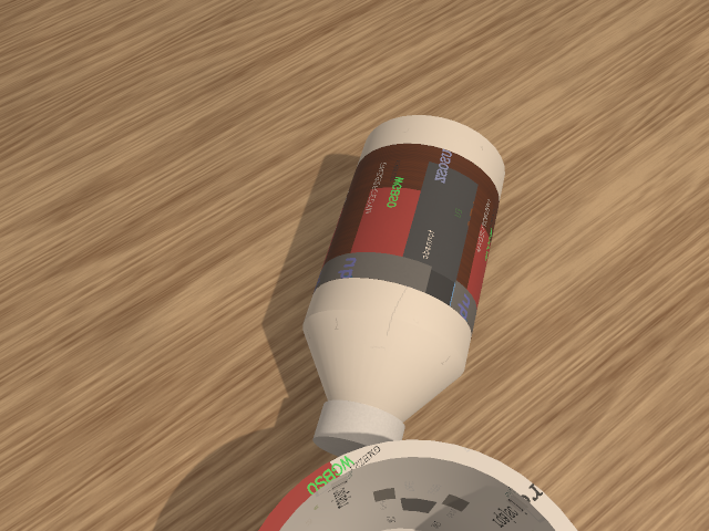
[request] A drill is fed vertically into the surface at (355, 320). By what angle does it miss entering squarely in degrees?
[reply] Around 40°.
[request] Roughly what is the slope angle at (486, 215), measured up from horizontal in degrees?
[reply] Around 60°.
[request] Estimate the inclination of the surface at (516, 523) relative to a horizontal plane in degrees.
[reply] Around 87°.
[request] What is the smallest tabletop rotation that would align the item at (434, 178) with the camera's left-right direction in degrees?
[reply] Around 74°.
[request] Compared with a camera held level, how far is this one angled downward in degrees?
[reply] Around 61°.
